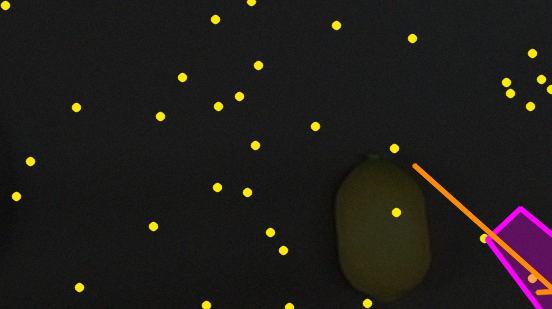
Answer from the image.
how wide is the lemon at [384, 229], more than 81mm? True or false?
False

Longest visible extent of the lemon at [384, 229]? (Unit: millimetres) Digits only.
91

